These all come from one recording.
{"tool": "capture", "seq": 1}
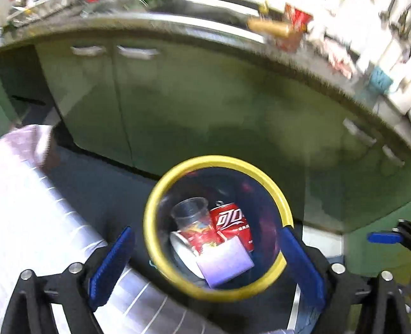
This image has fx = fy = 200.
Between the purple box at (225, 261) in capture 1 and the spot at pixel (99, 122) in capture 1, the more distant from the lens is the spot at pixel (99, 122) in capture 1.
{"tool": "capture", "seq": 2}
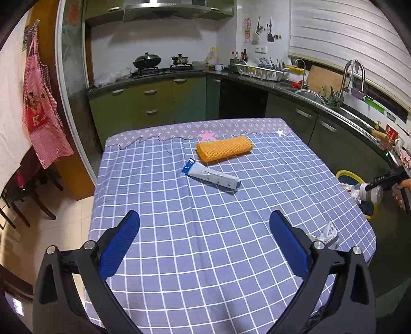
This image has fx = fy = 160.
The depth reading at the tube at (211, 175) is 308 mm.
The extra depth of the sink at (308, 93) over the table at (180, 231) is 740 mm.
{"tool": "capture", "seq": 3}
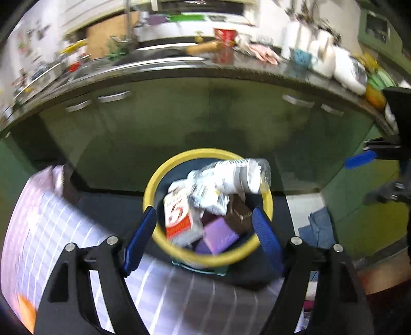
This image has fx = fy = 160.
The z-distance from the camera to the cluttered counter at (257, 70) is 378 mm.
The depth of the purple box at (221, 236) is 268 mm.
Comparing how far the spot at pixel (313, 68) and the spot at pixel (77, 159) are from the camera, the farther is the spot at pixel (77, 159).
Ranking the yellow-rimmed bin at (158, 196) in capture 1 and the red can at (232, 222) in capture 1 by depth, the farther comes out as the red can.
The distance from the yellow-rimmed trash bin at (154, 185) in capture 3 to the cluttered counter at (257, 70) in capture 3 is 415 mm.
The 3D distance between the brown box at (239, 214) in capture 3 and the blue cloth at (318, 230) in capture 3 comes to 1013 mm.
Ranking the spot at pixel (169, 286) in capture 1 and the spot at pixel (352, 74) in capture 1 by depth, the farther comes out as the spot at pixel (169, 286) in capture 1.
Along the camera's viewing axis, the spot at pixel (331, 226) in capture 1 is 920 mm out.
